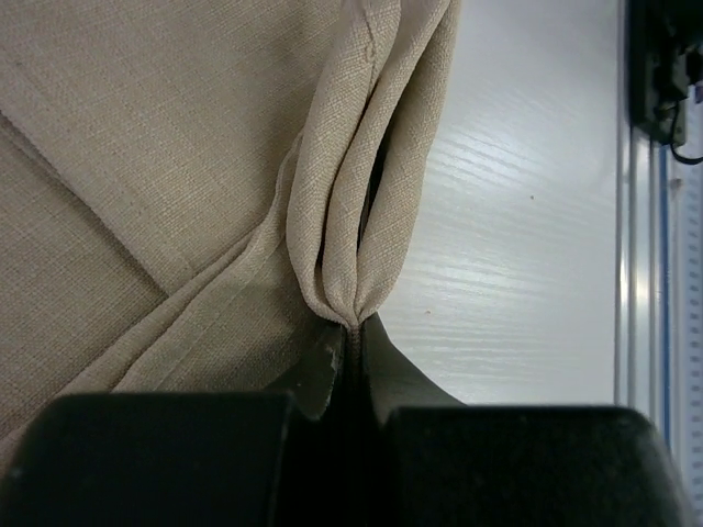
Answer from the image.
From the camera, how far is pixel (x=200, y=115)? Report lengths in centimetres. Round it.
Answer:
About 13 cm.
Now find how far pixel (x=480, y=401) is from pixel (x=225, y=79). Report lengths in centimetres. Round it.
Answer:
About 17 cm.
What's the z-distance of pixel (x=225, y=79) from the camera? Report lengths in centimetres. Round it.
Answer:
About 14 cm.
